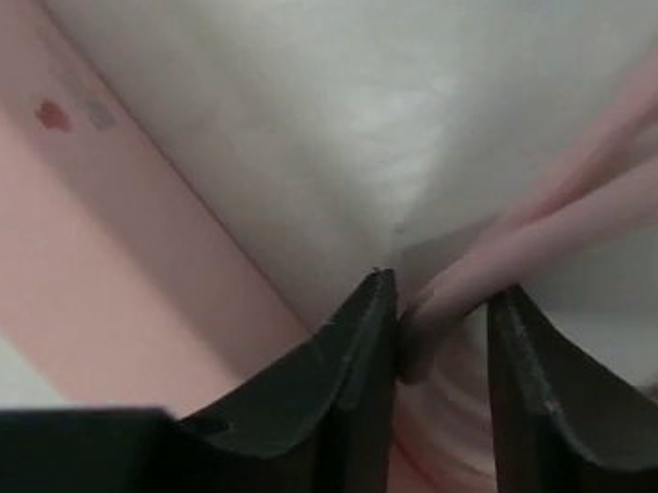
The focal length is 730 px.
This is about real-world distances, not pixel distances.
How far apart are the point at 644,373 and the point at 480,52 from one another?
74 mm

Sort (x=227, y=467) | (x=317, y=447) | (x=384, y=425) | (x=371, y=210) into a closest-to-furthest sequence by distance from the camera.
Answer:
(x=227, y=467) < (x=317, y=447) < (x=384, y=425) < (x=371, y=210)

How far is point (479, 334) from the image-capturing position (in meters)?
0.15

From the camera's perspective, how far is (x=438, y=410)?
6.16 inches

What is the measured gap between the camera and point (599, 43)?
116 mm

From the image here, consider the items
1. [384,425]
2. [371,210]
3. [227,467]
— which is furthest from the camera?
[371,210]

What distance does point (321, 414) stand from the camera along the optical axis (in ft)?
0.26

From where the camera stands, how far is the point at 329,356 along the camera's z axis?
0.10m

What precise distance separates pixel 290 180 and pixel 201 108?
0.02 m

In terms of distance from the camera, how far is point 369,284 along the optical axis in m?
0.14

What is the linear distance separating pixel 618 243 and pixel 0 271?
0.11m

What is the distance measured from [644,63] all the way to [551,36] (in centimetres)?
1.6

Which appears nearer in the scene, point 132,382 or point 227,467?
point 227,467

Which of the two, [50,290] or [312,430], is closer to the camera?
[312,430]

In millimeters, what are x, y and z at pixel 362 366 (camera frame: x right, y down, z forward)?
(5, 16, 98)

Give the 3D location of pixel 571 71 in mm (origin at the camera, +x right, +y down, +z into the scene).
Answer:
(42, -30, 120)

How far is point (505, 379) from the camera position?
10.5 cm

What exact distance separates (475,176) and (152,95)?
68 millimetres

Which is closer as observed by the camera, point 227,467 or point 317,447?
point 227,467

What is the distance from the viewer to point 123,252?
0.416ft

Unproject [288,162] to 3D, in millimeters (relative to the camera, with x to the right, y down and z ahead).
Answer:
(-8, -17, 150)

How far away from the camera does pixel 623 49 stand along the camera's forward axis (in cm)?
11.5

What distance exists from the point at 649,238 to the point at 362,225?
0.187 ft
